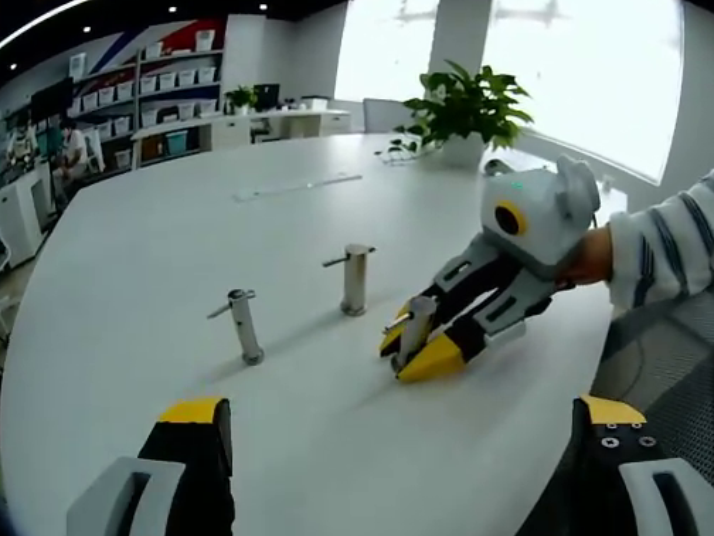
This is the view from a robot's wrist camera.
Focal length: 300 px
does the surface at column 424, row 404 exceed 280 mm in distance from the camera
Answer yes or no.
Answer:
No.
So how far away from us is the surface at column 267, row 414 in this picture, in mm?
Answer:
184 mm.
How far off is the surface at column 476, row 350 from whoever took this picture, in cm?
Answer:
19.8 cm.
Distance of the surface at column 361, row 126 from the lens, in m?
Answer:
3.629 m.
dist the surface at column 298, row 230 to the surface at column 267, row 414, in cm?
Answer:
28.3 cm.
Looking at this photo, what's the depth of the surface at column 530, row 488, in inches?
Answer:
5.2 in.
